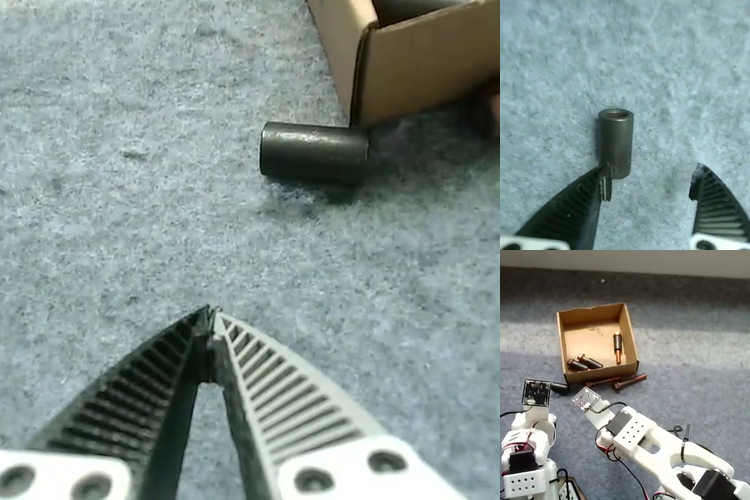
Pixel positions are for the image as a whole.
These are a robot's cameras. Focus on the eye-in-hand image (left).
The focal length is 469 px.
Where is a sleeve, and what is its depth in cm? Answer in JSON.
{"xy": [312, 152], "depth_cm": 14.9}
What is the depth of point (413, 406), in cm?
13.9
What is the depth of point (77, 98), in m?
0.189
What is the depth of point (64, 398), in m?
0.160
